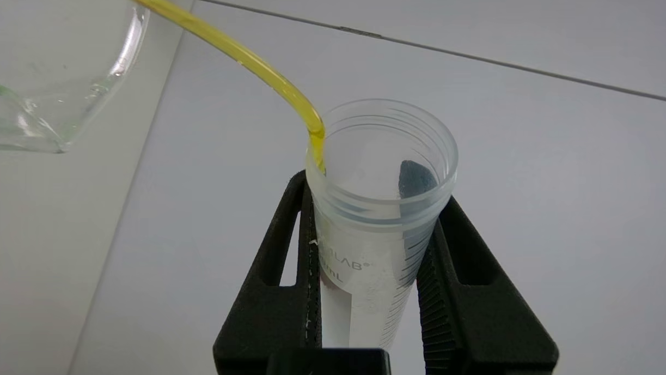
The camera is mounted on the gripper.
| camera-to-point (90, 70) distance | 23.3 cm |
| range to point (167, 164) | 32.0 cm |
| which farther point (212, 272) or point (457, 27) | point (457, 27) |
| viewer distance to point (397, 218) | 11.9 cm |
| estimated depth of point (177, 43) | 35.3 cm |
